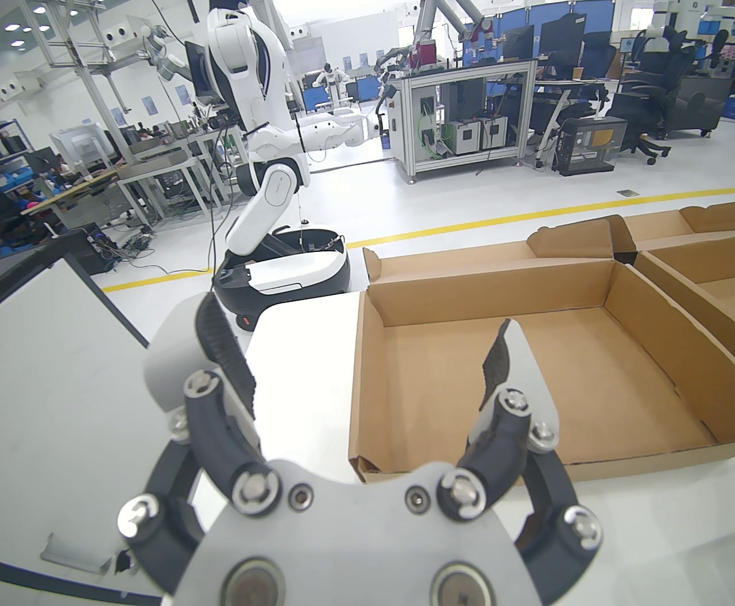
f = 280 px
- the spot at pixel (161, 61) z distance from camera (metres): 2.37
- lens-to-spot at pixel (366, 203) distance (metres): 2.70
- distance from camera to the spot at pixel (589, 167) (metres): 2.46
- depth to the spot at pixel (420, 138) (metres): 2.79
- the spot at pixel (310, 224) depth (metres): 1.66
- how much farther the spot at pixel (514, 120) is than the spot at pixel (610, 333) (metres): 2.51
